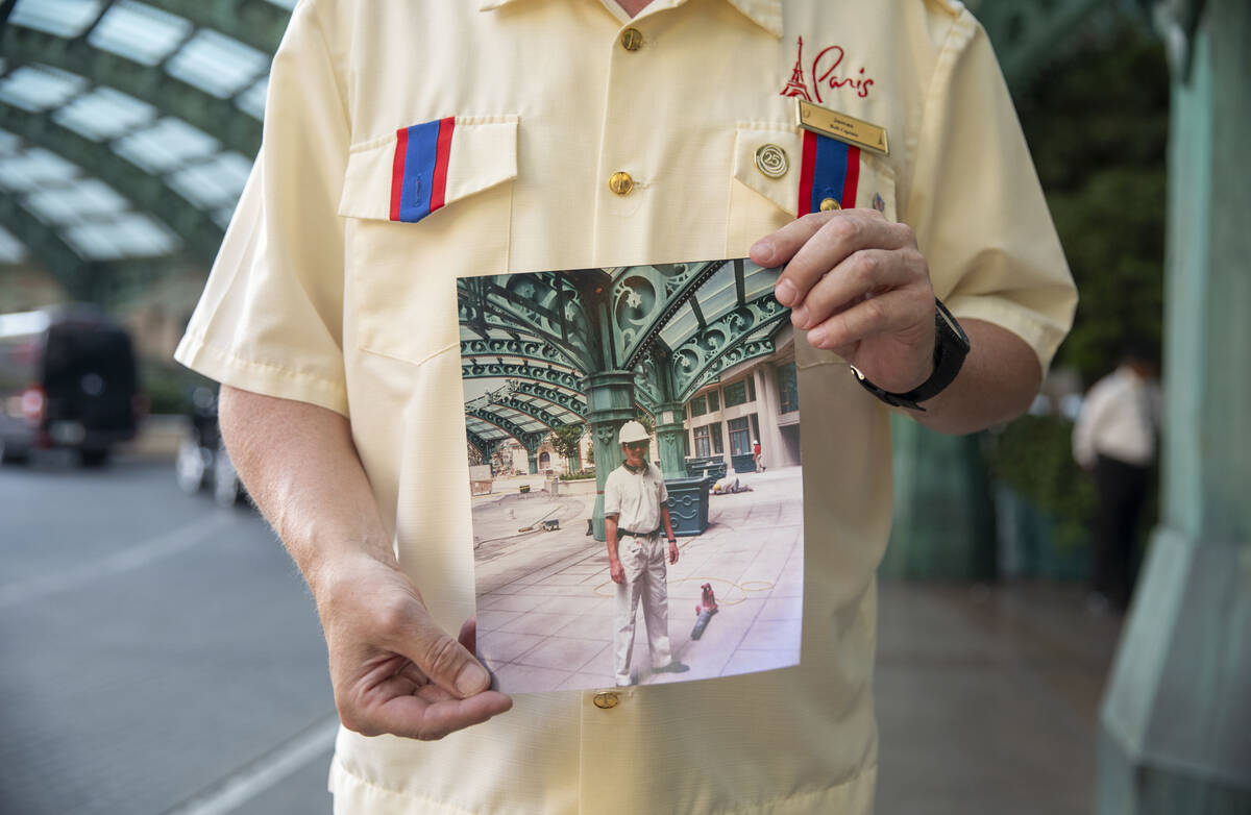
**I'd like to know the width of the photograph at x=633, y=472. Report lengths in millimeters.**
200 mm

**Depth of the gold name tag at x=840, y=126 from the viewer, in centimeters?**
98.7 cm

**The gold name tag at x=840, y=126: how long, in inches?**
2.7 in

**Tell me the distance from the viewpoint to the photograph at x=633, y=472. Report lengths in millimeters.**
872 mm

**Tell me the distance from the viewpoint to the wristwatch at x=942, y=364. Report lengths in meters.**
0.955 m

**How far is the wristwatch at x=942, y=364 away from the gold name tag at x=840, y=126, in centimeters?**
17.7 cm

